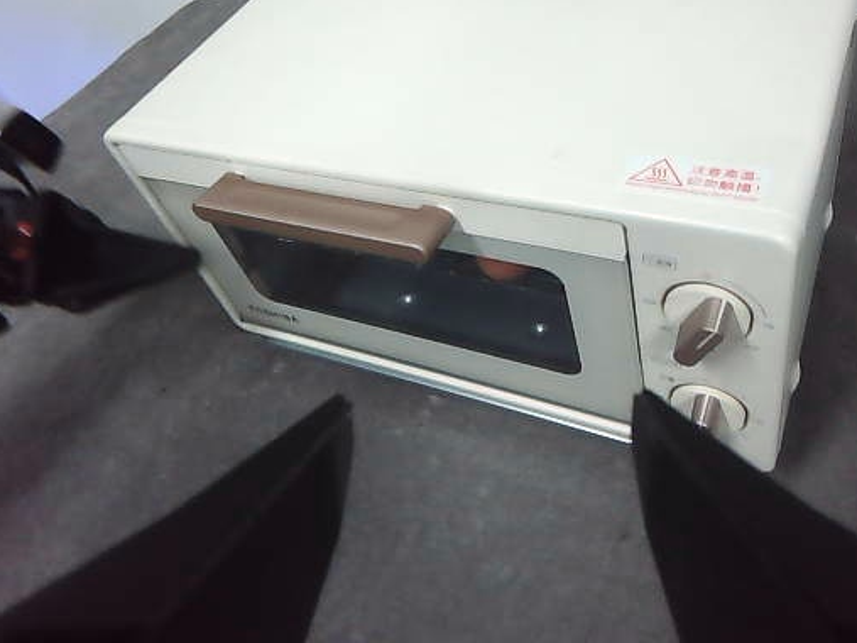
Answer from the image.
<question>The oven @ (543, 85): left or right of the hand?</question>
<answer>right</answer>
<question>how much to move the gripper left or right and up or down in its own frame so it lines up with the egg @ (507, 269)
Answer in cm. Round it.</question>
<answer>right 1 cm, down 8 cm</answer>
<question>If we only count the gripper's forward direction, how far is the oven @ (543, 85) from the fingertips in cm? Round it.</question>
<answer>26 cm</answer>
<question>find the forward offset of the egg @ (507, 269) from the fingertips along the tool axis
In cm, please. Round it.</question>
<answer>23 cm</answer>
